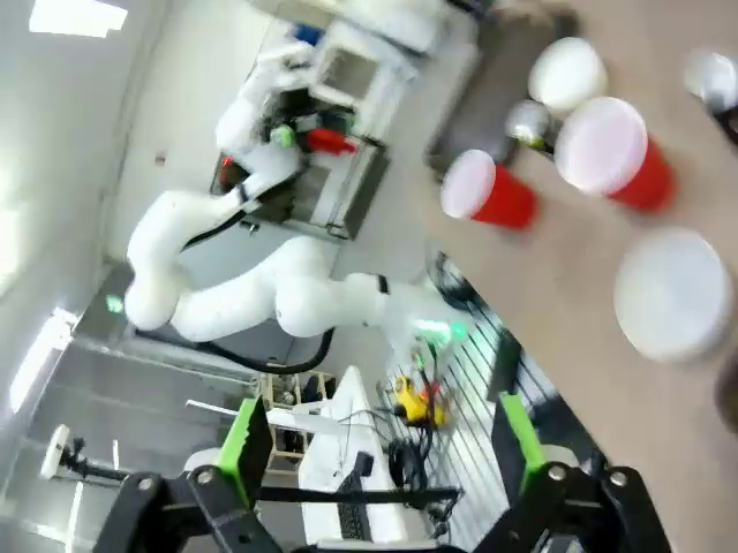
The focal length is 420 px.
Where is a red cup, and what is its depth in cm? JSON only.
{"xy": [480, 192], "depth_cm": 51.4}
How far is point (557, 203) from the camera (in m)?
0.52
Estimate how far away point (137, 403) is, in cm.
277.4
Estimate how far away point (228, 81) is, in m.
3.00
